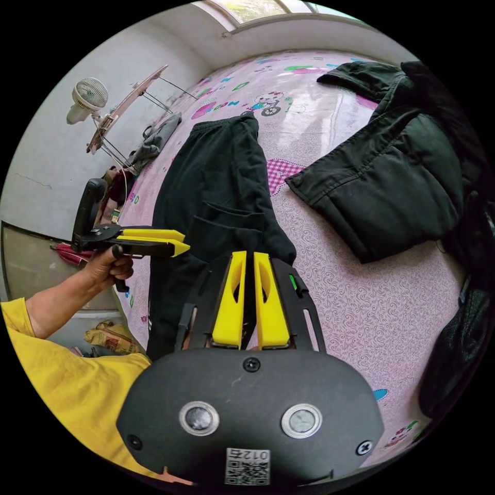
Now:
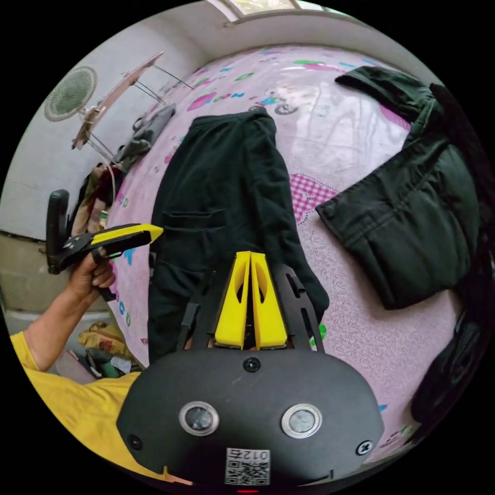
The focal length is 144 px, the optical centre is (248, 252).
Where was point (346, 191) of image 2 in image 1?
[312, 164]
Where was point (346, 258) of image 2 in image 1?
[313, 215]
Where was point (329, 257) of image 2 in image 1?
[298, 216]
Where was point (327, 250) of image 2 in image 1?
[296, 212]
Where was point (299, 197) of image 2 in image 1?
[274, 175]
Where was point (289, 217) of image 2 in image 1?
[262, 188]
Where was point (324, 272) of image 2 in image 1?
[293, 229]
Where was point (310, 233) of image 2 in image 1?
[281, 201]
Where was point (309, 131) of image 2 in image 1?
[286, 126]
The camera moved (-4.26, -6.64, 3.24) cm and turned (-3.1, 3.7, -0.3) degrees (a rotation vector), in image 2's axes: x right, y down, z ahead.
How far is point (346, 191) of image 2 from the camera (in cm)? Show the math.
Same point in image 1: (312, 164)
Lens distortion: too large to triangulate
Depth ≈ 15.9 cm
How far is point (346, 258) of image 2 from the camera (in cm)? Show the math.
Same point in image 1: (313, 215)
Lens distortion: too large to triangulate
Depth ≈ 15.7 cm
